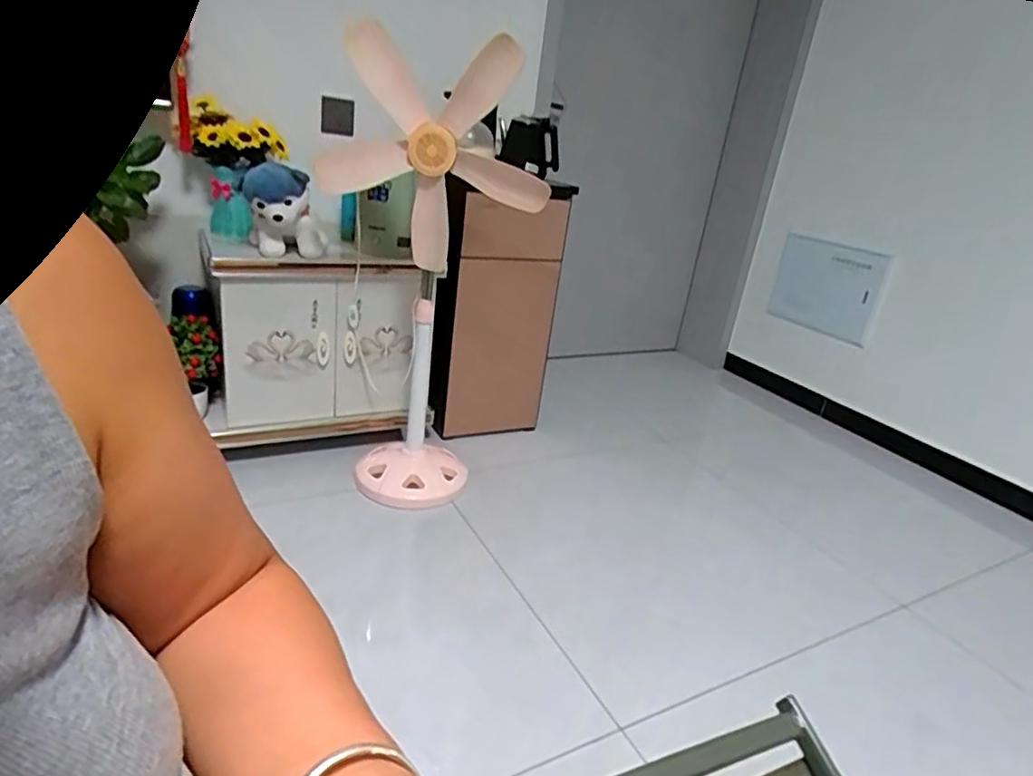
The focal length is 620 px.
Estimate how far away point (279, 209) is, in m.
1.296
